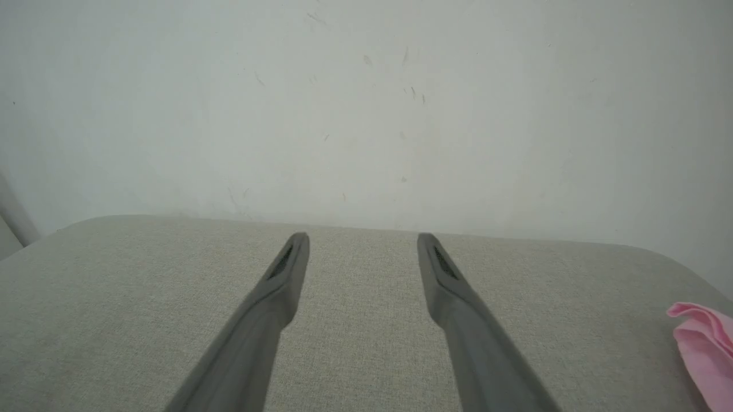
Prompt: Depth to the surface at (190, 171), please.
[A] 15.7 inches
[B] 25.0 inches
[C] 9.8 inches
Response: [B]

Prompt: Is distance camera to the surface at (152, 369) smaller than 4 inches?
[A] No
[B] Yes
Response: [A]

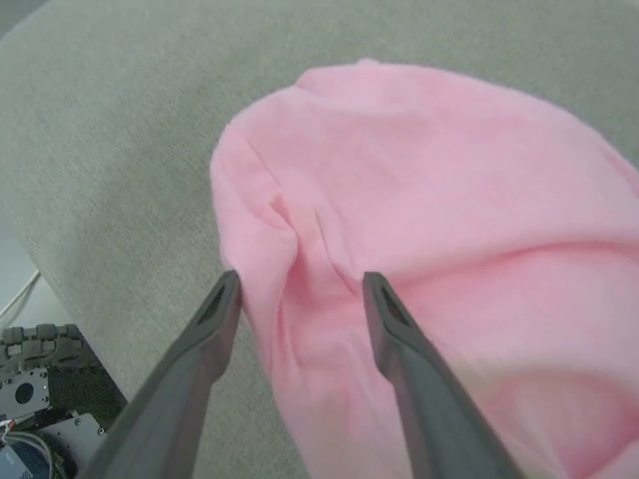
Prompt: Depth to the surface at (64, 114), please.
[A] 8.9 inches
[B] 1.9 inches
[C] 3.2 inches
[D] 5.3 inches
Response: [A]

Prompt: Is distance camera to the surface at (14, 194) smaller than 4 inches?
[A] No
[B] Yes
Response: [A]

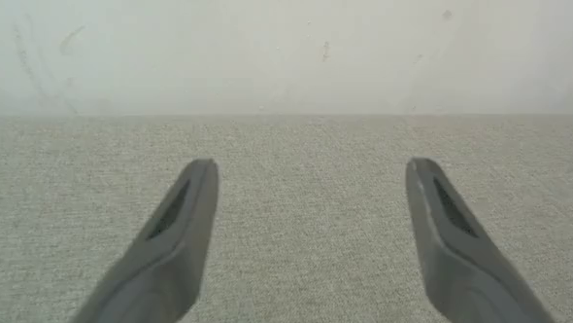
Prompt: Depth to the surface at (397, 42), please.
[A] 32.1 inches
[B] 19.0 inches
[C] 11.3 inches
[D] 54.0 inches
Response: [B]

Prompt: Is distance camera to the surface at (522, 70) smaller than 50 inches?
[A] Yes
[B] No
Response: [A]

